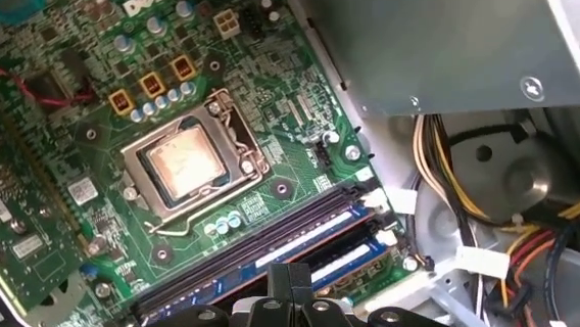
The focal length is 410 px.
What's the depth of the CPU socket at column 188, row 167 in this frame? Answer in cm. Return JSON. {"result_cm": 21.4}
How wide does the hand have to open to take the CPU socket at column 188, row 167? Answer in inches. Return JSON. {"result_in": 2.0}
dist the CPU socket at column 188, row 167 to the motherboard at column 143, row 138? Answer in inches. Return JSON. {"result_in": 1.1}
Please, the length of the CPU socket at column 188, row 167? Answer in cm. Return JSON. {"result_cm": 7.2}
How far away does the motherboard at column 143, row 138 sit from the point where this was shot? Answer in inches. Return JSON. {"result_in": 8.4}
